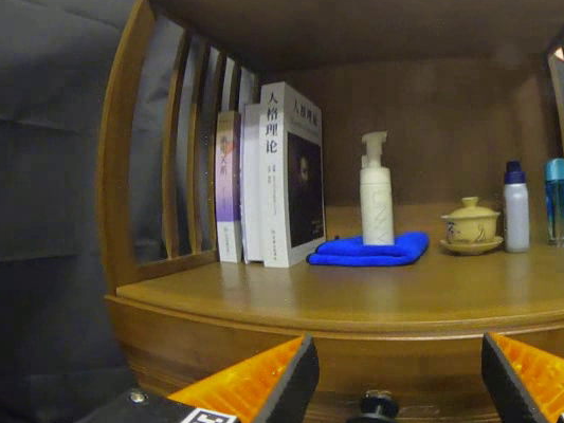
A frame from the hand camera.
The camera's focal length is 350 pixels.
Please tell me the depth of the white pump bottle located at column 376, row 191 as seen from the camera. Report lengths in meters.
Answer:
Approximately 0.449 meters.
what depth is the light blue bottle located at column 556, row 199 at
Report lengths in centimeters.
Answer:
Roughly 36.6 centimeters from the viewpoint.
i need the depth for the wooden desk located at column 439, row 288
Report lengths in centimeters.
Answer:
27.4 centimeters from the camera.
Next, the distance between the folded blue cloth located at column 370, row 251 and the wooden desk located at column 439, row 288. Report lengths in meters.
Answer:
My estimate is 0.141 meters.
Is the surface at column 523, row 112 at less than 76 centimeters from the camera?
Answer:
Yes.
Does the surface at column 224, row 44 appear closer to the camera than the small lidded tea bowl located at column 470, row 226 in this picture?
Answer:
No.
